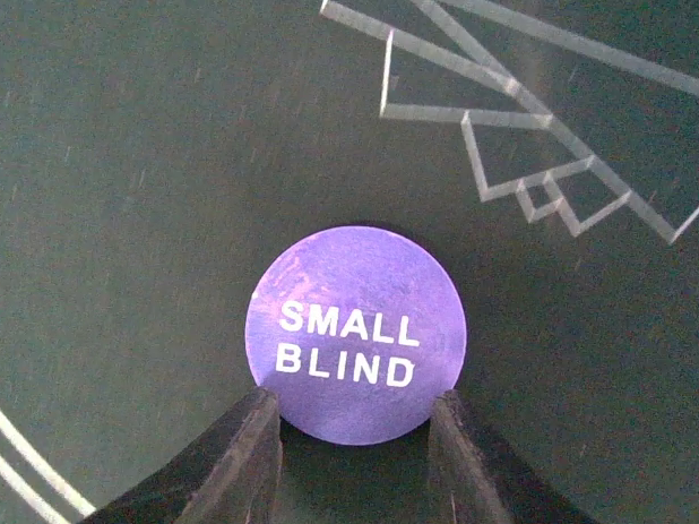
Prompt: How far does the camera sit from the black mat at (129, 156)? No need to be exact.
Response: 10 cm

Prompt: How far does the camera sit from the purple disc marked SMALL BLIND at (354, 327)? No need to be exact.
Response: 9 cm

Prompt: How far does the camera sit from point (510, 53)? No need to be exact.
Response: 9 cm

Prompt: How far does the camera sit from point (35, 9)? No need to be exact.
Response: 10 cm

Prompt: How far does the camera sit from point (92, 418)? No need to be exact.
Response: 10 cm

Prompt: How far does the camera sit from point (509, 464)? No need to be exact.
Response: 6 cm

